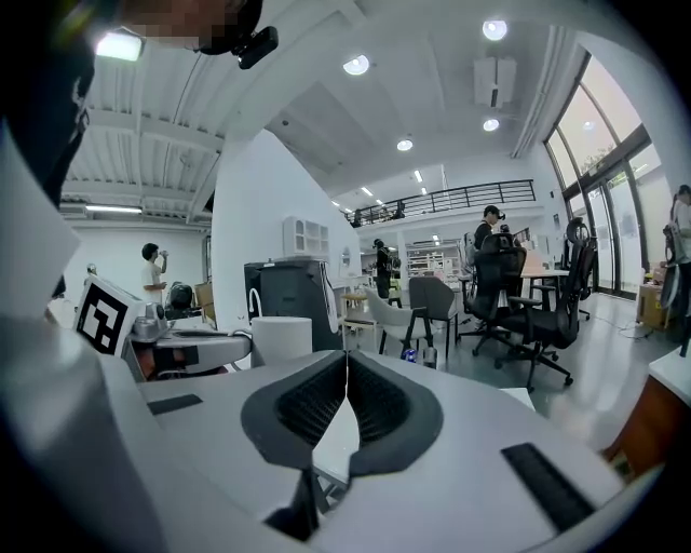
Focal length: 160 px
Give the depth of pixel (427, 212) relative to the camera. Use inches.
The z-distance from the camera to pixel (427, 212) is 211.3in.

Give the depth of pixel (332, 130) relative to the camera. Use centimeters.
Pixel (332, 130) appears at a camera distance of 462.2cm.

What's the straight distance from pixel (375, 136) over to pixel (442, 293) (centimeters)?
In the real scene, pixel (375, 136) and pixel (442, 293) are separated by 620.9cm, point to point.

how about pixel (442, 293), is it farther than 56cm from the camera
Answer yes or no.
yes

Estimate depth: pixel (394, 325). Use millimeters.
Pixel (394, 325) lies at roughly 1110mm from the camera.

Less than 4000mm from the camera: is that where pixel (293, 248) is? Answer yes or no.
yes

